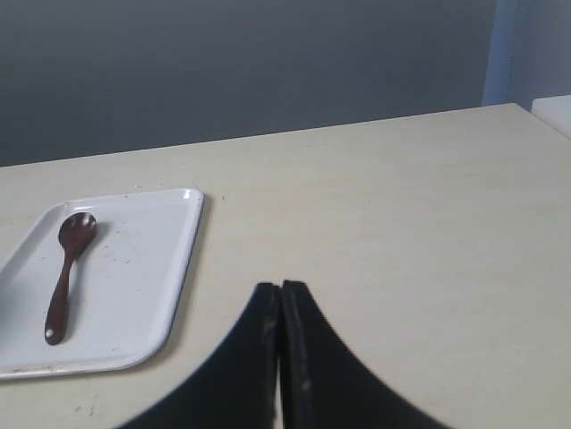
(1) Calculate the distance from the dark wooden spoon near 64,272 to point 520,207.
Solution: Around 453 mm, point to point.
(2) Depth comparison between point 139,317 and point 209,122: which is farther?
Solution: Point 209,122, by depth.
(3) Out of point 210,364 and the dark wooden spoon near 64,272, which is closer in?
Solution: That's point 210,364.
(4) Estimate depth: the white tray near 141,296.
Solution: About 404 mm.
(5) What is the true 3D distance from point 210,364 to the white tray near 141,296?
Solution: About 350 mm, straight-line.
(6) Range to point 259,196?
Solution: 526 mm.
